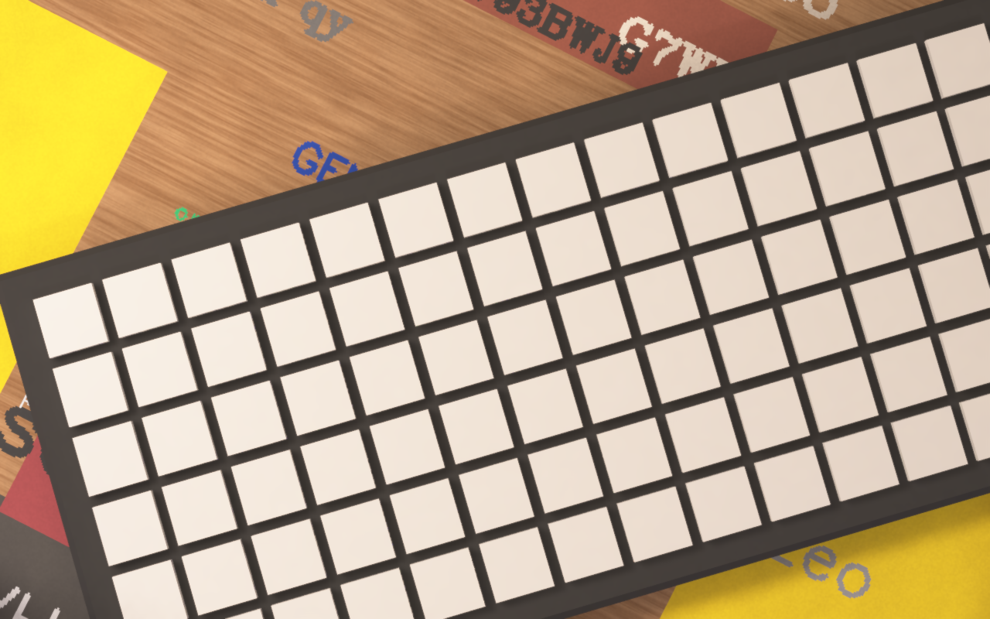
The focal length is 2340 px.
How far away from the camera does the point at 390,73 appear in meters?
0.64

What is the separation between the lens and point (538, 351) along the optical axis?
2.030ft

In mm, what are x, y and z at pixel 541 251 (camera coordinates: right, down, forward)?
(12, -16, 623)

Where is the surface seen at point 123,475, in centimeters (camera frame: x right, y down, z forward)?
(-9.8, 4.4, 61.6)

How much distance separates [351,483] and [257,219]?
0.07 m

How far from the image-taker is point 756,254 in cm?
62.4

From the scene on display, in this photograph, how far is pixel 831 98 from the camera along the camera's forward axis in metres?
0.62

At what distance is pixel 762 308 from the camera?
2.044 feet

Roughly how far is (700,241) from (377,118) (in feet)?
0.31

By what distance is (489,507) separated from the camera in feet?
2.02

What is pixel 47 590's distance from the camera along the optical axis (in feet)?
2.07

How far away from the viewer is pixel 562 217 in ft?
2.05

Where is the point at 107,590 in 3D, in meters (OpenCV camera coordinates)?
(-0.102, 0.074, 0.618)

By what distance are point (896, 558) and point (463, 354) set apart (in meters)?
0.13

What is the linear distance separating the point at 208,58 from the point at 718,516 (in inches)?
7.30

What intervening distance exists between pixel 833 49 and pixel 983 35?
4.0 centimetres

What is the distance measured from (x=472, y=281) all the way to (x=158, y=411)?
3.55 inches

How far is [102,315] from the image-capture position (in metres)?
0.62
